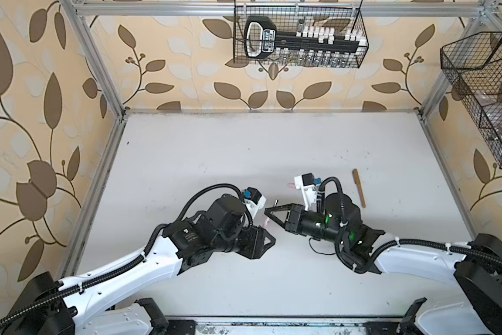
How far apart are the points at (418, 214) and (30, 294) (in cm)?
94.9
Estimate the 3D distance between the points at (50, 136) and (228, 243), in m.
0.58
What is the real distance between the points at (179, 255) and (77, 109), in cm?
69.0
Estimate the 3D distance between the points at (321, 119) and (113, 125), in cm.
80.7
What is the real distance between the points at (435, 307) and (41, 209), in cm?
94.5
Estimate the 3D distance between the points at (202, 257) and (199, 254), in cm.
1.5
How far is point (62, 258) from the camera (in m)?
0.92
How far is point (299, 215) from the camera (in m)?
0.71
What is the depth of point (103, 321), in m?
0.55
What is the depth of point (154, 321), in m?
0.64
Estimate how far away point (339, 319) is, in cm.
78.0
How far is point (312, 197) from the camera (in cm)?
76.3
